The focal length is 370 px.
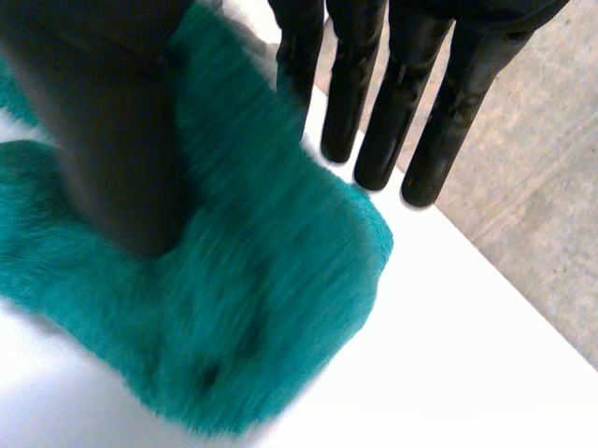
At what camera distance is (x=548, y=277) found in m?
0.519

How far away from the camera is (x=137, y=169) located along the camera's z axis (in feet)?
0.233

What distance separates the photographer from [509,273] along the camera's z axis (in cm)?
55.3

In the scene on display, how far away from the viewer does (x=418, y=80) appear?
0.132 m

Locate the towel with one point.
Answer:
(263, 309)

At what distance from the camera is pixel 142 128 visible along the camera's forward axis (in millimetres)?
66

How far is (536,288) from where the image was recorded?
0.527 meters

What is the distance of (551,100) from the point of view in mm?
533

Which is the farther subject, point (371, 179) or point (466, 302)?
point (466, 302)

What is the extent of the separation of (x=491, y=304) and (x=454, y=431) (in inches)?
9.48

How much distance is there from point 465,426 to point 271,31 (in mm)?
786

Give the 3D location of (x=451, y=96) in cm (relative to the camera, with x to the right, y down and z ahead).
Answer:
(5.3, -4.2, 12.5)

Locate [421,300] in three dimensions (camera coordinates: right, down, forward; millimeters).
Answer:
(102, 64, 297)

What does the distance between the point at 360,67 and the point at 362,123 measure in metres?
0.641

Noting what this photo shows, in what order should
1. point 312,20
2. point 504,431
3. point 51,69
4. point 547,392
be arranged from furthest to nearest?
point 547,392 → point 504,431 → point 312,20 → point 51,69

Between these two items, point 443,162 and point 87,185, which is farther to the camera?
point 443,162

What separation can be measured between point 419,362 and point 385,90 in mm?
170

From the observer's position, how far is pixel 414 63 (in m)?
0.127
